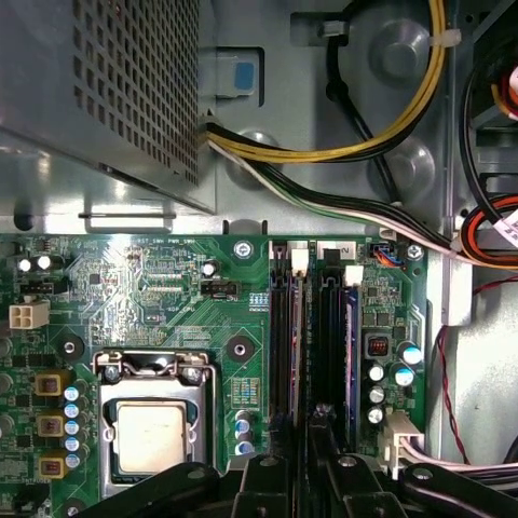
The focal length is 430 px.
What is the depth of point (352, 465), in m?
0.10
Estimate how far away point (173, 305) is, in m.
0.18
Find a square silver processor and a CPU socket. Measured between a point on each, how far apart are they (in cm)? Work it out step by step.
Square silver processor: pixel (150, 442), depth ~ 18.2 cm
CPU socket: pixel (158, 394), depth ~ 18.2 cm
Gap across the image ~ 2.2 cm
Depth gap = 18.2 - 18.2 = 0.0 cm
Total distance = sqrt(gap across the image**2 + depth gap**2) = sqrt(2.2**2 + 0.0**2) = 2.2 cm
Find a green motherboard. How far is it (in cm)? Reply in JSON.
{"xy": [38, 315], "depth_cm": 17.8}
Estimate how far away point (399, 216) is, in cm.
17.7
